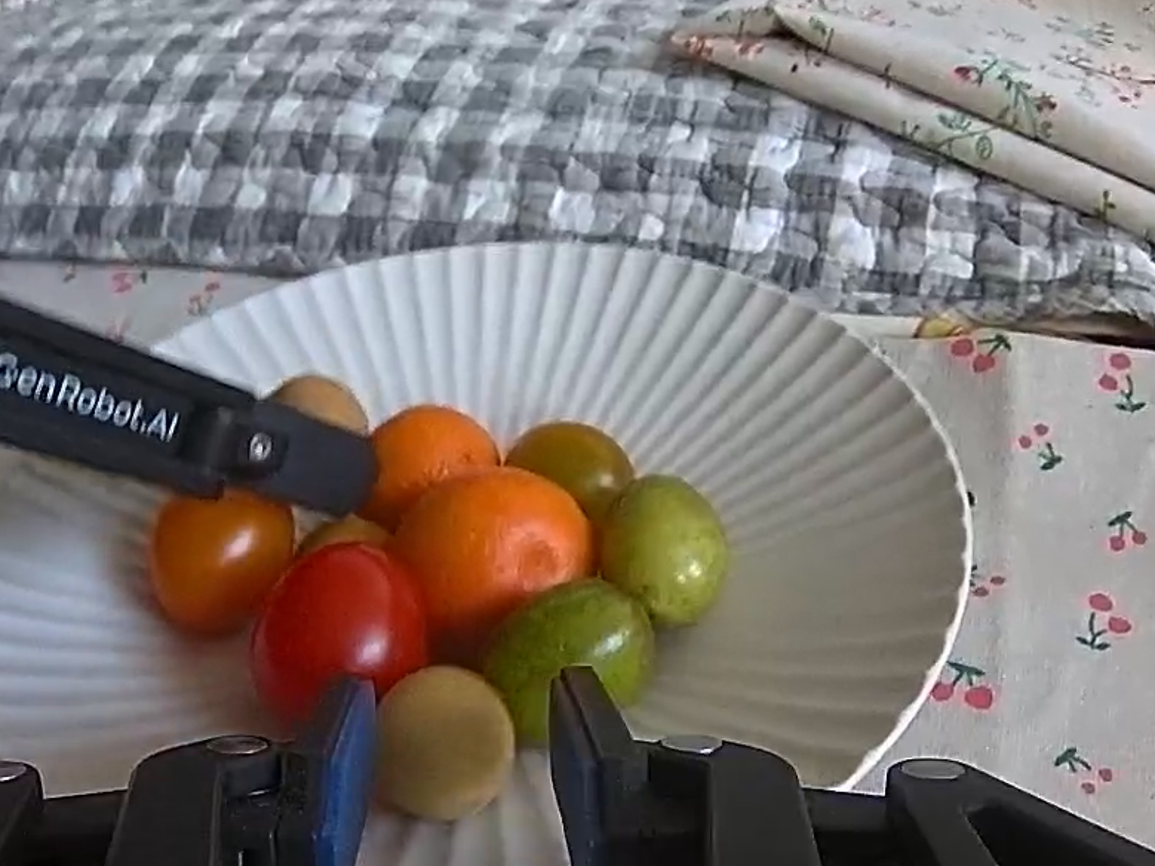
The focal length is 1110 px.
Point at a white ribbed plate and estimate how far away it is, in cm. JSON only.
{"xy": [828, 472], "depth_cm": 23.5}
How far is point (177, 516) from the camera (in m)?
0.232
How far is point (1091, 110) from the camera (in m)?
0.315
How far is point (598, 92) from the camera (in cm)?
39.0
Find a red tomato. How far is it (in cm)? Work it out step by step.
Location: (341, 613)
Endpoints: (249, 655), (420, 600)
Apparent size = √((420 − 249)² + (655 − 600)²) = 180 px
Actual size ≈ 3.4 cm
Distance from the camera = focal length × actual size / apparent size = 1110 × 3.4 / 180 = 21.0 cm
